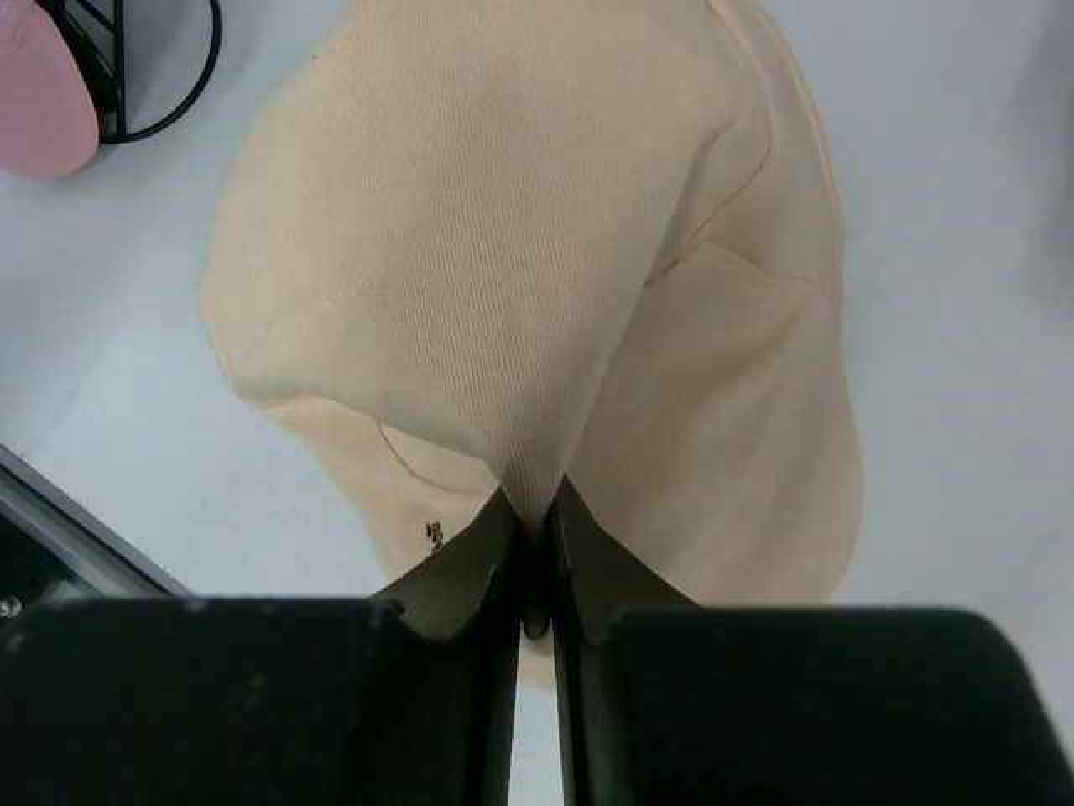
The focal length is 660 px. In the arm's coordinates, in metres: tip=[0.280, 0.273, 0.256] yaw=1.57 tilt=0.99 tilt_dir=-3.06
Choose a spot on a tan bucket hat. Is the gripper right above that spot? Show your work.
Tan bucket hat: pixel (504, 252)
Going straight down, the gripper lands at: (539, 481)
Offset right in the image ~ -0.004 m
Offset up in the image ~ 0.047 m
Image right, in the arm's axes = (cos(yaw), sin(yaw)) = (cos(1.57), sin(1.57)) = (0.001, 1.000)
Image up, in the arm's axes = (-sin(yaw), cos(yaw)) = (-1.000, 0.001)
Move = offset right * image right + offset up * image up = -0.004 * (0.001, 1.000) + 0.047 * (-1.000, 0.001) = (-0.047, -0.004) m
Goal = tip + move = (0.280, 0.273) + (-0.047, -0.004) = (0.233, 0.269) m
Length of the move = sqrt((-0.047)**2 + (-0.004)**2) = 0.047 m
Lined up (within 0.02 m)? 0.047 >= 0.02, so no
